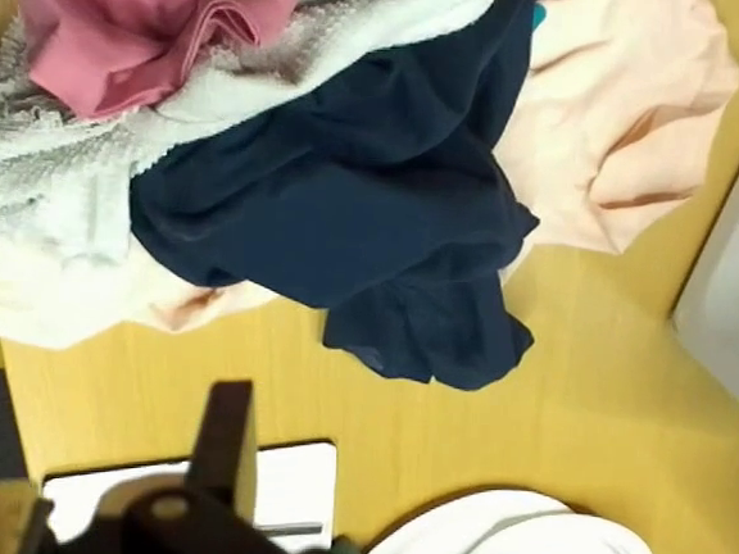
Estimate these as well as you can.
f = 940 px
Tell me the depth offset from the surface at 45,234 to the table at 630,422. Use m.
=> 0.247 metres.
What distance separates the surface at 62,104 from the camera? Use m.
=> 0.437 metres.
The surface at 731,207 — depth? Use m.
=> 0.643 metres.
I need to know which of the surface at 271,227 and the surface at 150,267 is farther from the camera.
=> The surface at 150,267.
What's the depth of the surface at 184,294 in this frame? Use m.
=> 0.567 metres.
I want to know how far the surface at 421,499 is from the camera. Use m.
=> 0.715 metres.
